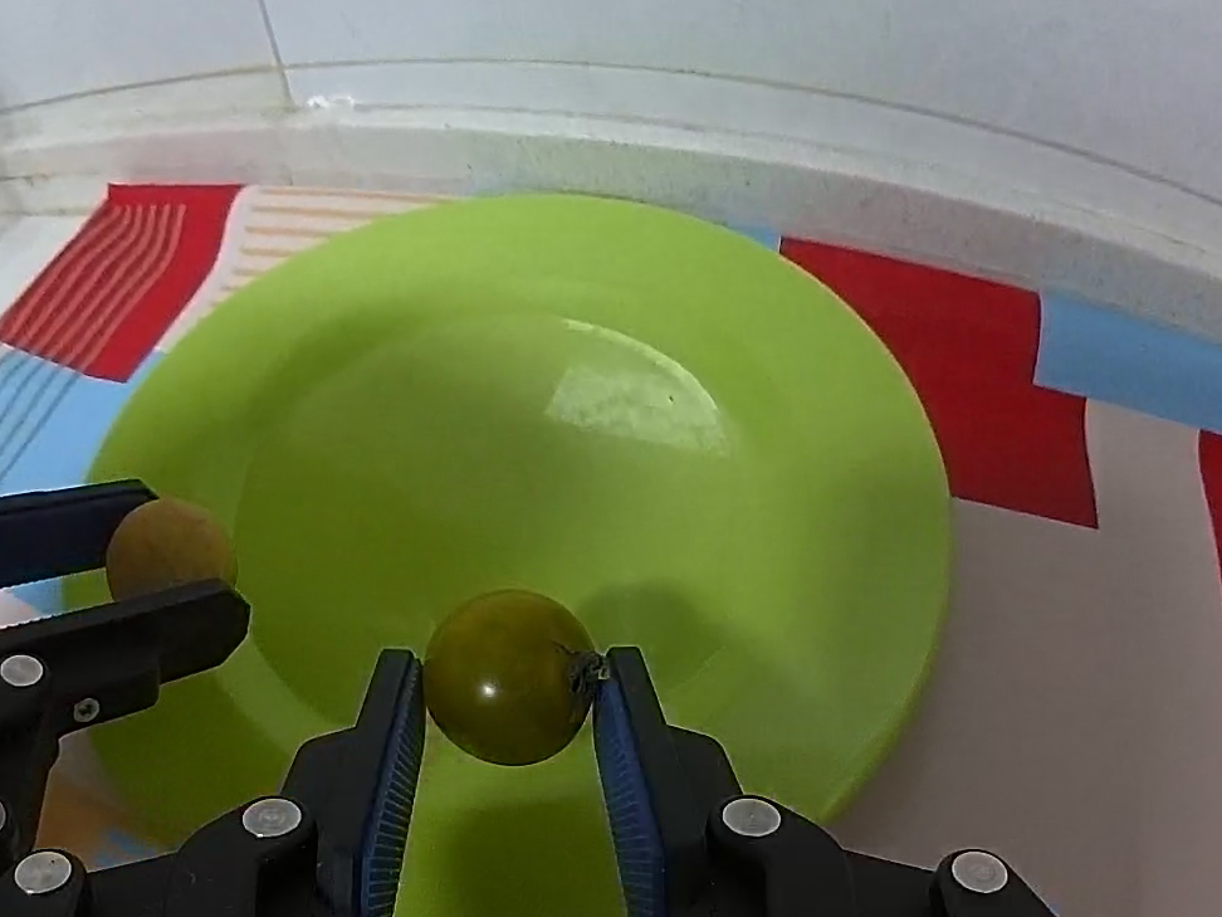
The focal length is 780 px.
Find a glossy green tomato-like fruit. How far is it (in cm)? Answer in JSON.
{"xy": [513, 662], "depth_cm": 11.1}
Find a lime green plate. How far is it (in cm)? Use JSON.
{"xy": [605, 406], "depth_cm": 20.2}
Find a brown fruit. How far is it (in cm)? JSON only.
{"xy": [165, 542], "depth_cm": 13.8}
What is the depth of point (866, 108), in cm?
19.6
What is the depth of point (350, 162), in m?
0.27
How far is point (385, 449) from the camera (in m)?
0.20
